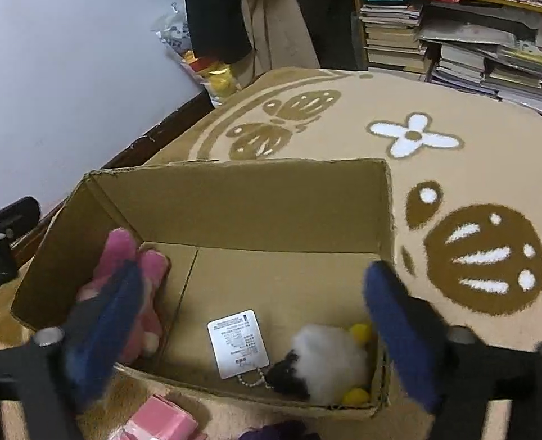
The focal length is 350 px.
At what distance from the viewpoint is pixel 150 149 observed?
4.088ft

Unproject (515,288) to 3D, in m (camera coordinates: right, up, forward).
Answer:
(0.201, -0.064, 0.231)

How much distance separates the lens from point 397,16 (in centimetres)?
85.1

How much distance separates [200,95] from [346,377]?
4.310ft

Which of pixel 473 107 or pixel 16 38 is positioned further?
pixel 16 38

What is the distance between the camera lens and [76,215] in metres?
0.258

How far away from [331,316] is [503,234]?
17.2 cm

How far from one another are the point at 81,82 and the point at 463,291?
3.748 ft

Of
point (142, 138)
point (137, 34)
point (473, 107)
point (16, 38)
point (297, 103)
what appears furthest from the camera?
point (142, 138)

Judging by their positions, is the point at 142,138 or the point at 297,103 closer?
the point at 297,103

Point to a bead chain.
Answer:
[254, 384]

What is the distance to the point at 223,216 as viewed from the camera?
0.915ft

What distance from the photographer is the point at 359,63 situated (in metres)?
1.080

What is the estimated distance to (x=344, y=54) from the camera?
3.653ft

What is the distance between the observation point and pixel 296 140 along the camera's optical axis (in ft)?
1.361

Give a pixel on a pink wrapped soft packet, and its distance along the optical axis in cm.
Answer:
(154, 436), 19.3 cm

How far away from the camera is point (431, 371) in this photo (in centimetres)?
6.8

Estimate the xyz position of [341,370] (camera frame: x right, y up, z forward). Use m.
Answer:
(0.043, -0.094, 0.197)

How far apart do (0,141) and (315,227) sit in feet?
3.416
